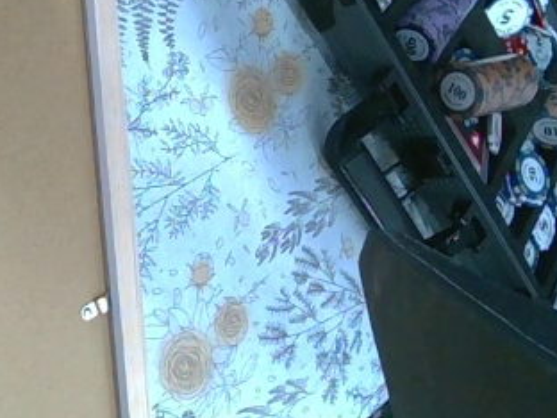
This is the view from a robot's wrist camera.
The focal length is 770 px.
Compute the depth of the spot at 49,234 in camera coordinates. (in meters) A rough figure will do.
0.39
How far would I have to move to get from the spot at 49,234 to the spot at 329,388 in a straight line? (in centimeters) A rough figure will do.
23
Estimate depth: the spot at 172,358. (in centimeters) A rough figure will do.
44
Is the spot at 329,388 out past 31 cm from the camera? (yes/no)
yes
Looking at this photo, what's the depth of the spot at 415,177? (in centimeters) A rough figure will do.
58
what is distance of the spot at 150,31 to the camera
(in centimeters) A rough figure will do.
44
